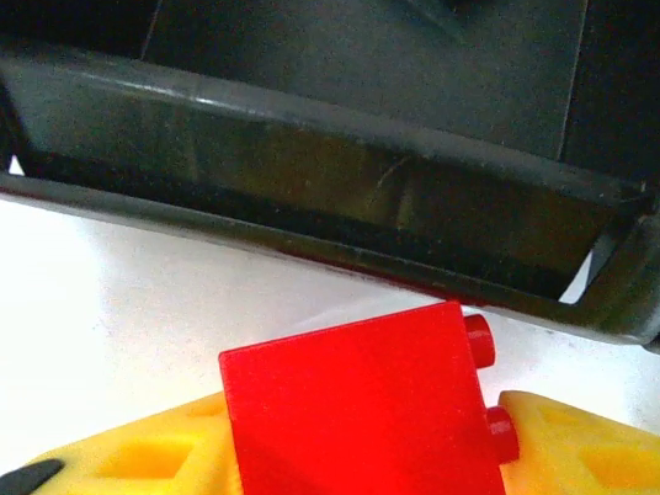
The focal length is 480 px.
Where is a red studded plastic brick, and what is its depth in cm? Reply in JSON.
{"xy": [363, 446], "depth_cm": 7.2}
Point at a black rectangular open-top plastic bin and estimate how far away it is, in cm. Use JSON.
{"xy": [357, 195], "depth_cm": 7.1}
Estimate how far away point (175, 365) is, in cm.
10.3
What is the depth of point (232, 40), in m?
0.11
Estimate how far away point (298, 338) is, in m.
0.07
